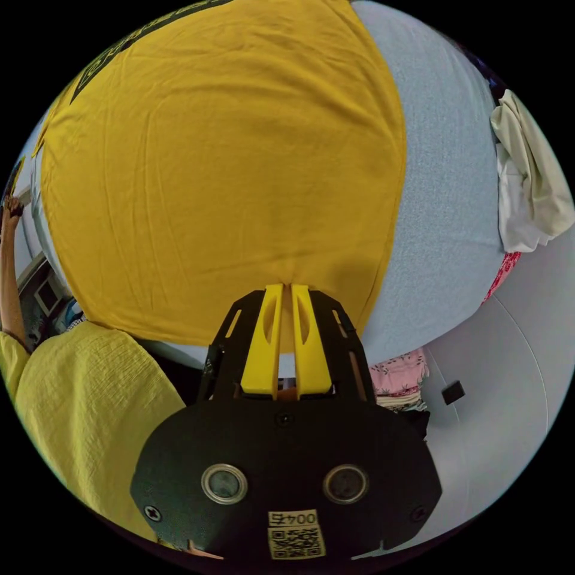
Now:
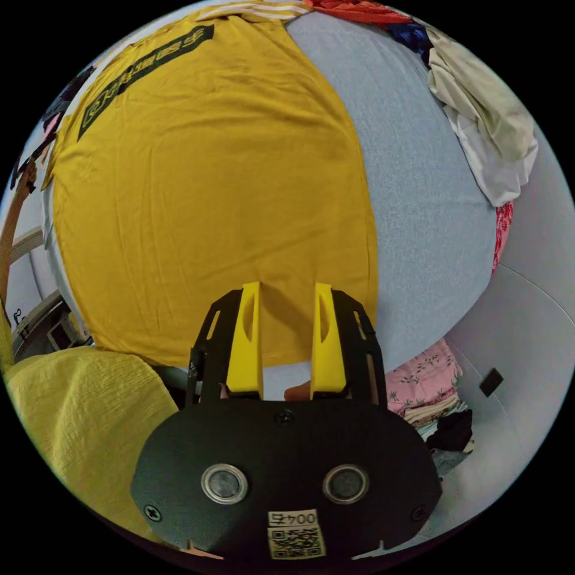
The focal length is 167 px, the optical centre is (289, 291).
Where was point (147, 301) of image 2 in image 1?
[140, 283]
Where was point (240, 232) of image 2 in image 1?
[249, 233]
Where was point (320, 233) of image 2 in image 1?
[335, 249]
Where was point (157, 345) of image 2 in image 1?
[150, 323]
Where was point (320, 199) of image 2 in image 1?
[344, 215]
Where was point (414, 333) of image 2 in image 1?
[395, 342]
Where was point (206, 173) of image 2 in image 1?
[217, 157]
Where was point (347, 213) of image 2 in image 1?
[368, 235]
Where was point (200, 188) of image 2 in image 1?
[208, 173]
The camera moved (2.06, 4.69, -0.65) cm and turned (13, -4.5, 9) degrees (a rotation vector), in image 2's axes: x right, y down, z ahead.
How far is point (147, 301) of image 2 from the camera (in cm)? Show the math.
In image 1: (140, 283)
Lens distortion: too large to triangulate
Depth by eye ≈ 19.2 cm
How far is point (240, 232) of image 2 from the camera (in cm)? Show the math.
In image 1: (249, 233)
Lens distortion: small
Without the rotation = (249, 233) rotated by (-13, 4.5, -9) degrees = (259, 279)
Parallax in y = 279 - 232 = 47 px
Pixels from centre = 279 - 291 = -12 px
Depth = (focal length × move down - pixels from centre × move ahead) / parallax = (167 × 4.69 - (-12) × (-0.65)) / 47 = (783.23 - 7.8) / 47 = 775.43 / 47 = 16.5 cm
